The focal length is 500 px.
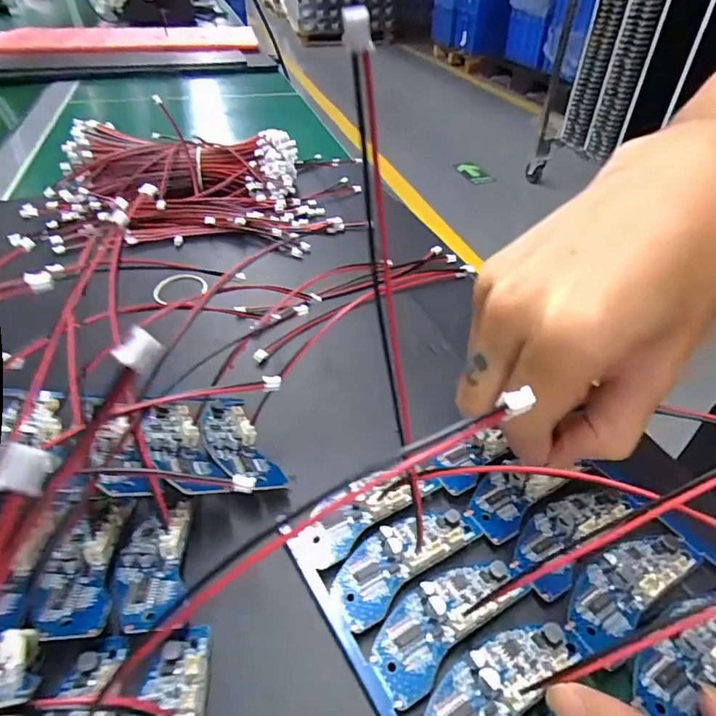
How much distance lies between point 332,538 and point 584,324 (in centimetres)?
12.3

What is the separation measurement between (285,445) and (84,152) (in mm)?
343

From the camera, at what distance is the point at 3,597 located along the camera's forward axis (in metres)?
0.172

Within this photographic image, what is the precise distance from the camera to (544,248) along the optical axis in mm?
173

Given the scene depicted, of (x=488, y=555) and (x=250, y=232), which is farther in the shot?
(x=250, y=232)

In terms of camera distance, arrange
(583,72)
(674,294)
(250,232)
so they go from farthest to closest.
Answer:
(583,72)
(250,232)
(674,294)

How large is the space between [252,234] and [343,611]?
0.309 metres

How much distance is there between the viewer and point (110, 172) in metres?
0.435

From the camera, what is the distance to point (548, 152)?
2312 millimetres

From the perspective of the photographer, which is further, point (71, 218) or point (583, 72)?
point (583, 72)

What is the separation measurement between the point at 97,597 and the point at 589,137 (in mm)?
2395

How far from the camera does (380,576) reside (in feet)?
0.612

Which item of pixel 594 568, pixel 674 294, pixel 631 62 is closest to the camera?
pixel 674 294

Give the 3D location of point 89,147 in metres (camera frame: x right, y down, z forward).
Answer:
(-0.228, -0.179, 0.426)

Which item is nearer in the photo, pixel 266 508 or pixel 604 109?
pixel 266 508

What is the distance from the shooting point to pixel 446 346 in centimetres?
30.9

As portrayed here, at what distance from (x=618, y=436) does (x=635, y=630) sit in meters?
0.066

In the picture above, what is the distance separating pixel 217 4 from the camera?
5.346ft

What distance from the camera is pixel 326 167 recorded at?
0.542m

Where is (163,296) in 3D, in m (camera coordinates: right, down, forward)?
(-0.134, -0.042, 0.347)

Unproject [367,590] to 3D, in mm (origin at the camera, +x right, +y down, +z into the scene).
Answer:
(4, 85, 183)

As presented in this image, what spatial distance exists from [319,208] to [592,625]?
378 mm

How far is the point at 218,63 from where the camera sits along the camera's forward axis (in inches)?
36.25
